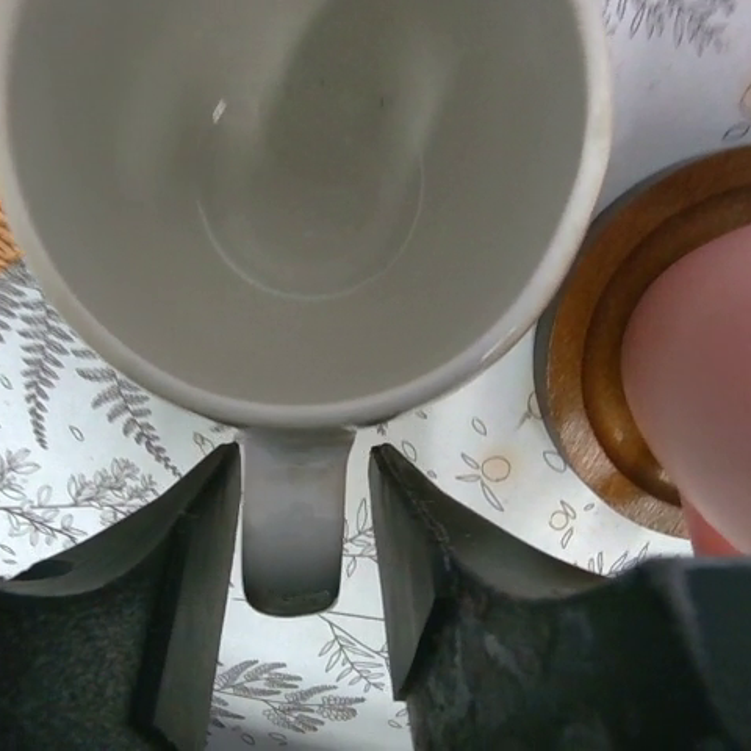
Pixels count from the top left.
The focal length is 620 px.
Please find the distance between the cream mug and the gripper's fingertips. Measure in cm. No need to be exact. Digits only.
6
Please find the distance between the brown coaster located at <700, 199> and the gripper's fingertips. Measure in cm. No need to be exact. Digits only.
12
